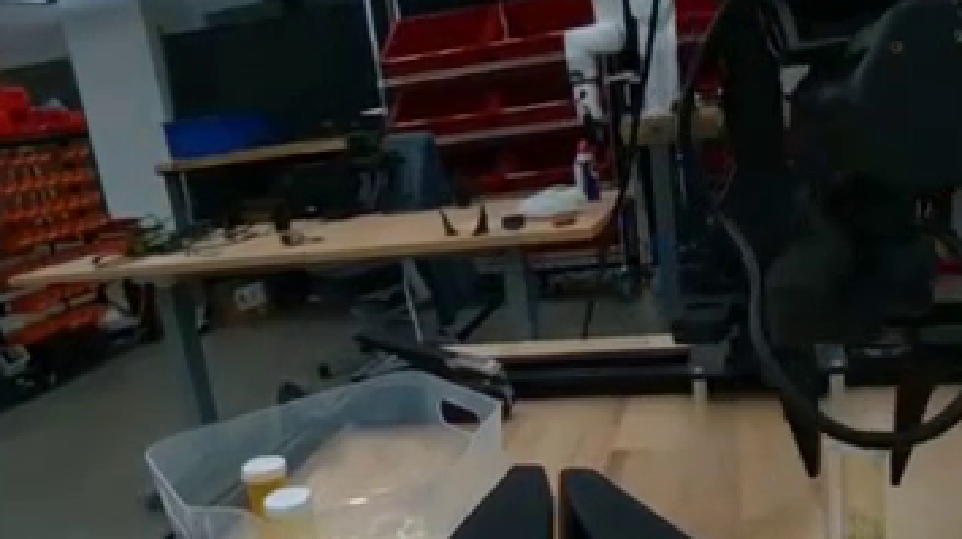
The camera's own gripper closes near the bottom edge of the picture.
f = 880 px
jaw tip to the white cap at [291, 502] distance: 38.7 cm.
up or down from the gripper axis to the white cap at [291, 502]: Down.
